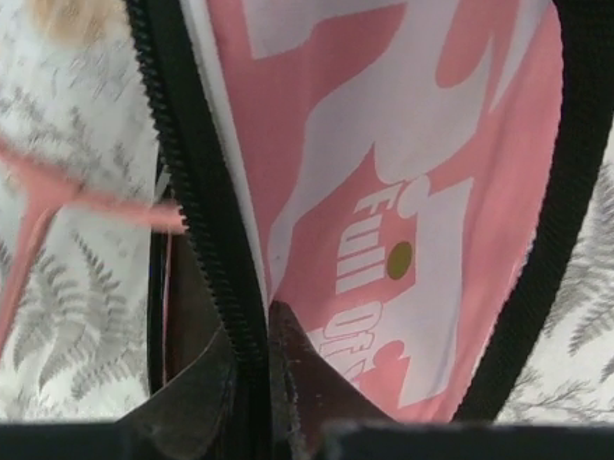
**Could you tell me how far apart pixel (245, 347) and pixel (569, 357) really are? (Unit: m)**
Estimated: 0.208 meters.

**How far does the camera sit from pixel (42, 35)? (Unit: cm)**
Close to 26.9 centimeters.

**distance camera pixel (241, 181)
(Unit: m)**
Pixel (241, 181) sits about 0.108 meters away.

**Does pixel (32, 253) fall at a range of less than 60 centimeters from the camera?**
Yes.

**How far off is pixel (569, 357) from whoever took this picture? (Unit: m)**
I'd estimate 0.269 meters.

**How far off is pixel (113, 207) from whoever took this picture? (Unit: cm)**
Around 28.8 centimeters.

